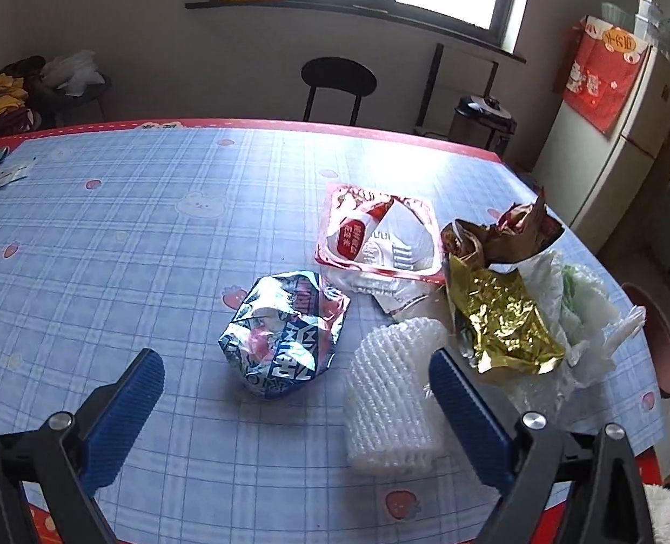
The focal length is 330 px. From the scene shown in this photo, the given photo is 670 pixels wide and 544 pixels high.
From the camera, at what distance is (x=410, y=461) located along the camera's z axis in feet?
0.616

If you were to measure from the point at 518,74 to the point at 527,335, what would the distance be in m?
1.703

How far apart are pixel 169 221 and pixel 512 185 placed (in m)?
0.587

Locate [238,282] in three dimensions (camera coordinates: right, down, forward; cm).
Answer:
(-9.4, 1.1, 31.6)

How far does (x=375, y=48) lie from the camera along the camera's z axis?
1.149 m

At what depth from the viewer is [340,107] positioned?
1344 millimetres

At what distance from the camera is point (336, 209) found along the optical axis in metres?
0.335

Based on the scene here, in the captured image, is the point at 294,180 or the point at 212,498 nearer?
the point at 212,498

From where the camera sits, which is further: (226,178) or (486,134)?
(486,134)

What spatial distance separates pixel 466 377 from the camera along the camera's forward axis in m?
0.091

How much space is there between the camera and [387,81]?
127.6cm

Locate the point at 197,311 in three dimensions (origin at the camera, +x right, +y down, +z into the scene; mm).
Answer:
(-125, 37, 285)

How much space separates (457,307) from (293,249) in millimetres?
190

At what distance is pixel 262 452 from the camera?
0.710 ft

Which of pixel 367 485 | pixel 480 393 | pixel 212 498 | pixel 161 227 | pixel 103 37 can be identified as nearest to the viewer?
pixel 480 393

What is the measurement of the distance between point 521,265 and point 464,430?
32.0 centimetres

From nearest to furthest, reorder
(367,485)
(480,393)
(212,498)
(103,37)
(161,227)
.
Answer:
(480,393) → (212,498) → (367,485) → (161,227) → (103,37)

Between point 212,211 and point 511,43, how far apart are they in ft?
5.689

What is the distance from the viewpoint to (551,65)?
4.159 feet

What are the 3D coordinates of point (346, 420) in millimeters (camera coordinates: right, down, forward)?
(10, 105, 222)

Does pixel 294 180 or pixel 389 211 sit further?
pixel 294 180

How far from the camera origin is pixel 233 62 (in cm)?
106.0

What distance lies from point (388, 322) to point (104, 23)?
4.568 ft
